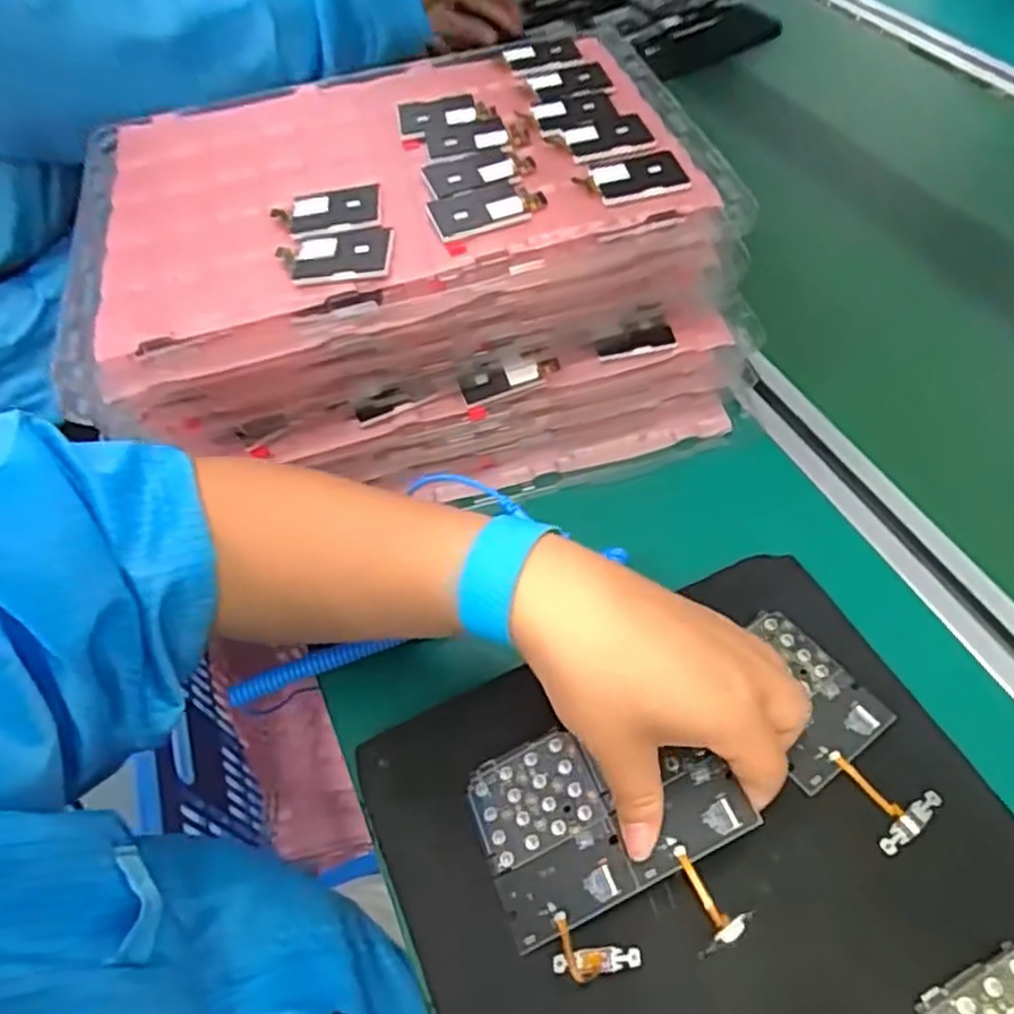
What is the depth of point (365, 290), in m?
0.400
